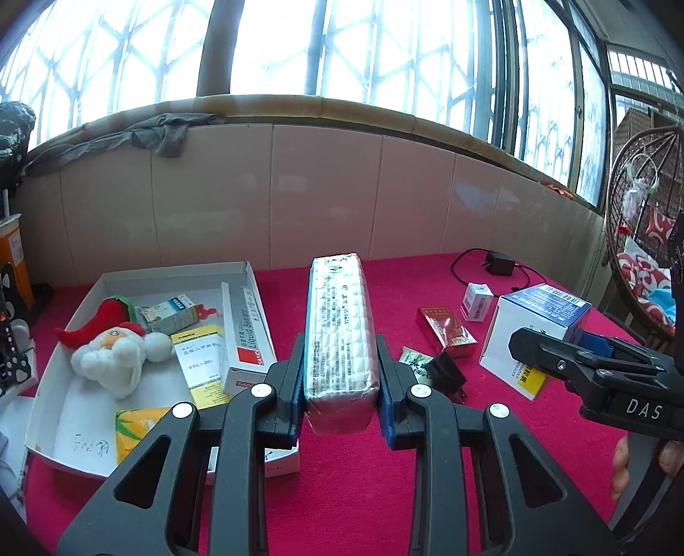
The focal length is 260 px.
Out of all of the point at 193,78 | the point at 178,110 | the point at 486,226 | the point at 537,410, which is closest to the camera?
the point at 537,410

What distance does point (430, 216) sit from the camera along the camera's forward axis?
554 millimetres

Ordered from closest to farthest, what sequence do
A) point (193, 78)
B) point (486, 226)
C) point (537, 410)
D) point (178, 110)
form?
point (537, 410) → point (178, 110) → point (193, 78) → point (486, 226)

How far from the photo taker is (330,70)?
1.709 feet

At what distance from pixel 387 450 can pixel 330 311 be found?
0.16 metres

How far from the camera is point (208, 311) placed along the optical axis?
1.070ft

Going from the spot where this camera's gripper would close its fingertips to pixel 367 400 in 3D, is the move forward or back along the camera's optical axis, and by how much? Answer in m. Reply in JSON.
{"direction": "back", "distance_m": 0.049}

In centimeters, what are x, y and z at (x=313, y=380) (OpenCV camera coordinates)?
(-0.8, 3.4, 8.4)

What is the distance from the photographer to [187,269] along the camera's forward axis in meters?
0.35

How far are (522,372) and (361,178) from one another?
1.367 ft

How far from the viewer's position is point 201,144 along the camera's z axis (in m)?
0.33

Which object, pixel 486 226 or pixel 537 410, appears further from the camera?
pixel 486 226

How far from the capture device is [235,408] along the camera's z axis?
0.07 meters

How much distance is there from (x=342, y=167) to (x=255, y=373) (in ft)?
1.22

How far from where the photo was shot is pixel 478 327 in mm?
356

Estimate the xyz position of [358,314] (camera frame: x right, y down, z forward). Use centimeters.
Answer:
(0.8, 1.3, 10.3)

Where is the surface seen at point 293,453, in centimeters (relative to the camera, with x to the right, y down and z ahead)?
(-2.9, 11.2, 14.3)

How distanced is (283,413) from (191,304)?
27.3 cm

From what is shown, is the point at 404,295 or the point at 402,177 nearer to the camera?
the point at 404,295

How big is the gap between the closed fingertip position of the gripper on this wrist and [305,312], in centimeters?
23.4

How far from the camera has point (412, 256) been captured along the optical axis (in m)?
0.58

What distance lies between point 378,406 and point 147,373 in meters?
0.26

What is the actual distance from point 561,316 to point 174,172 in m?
0.48

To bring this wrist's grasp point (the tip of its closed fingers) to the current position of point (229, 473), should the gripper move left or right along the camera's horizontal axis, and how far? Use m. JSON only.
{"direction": "left", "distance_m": 0.025}

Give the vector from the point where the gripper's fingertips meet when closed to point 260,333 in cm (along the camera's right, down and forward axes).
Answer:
(-7.6, 1.7, 11.6)

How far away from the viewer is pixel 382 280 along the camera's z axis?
0.47 m

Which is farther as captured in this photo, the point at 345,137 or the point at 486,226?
the point at 486,226
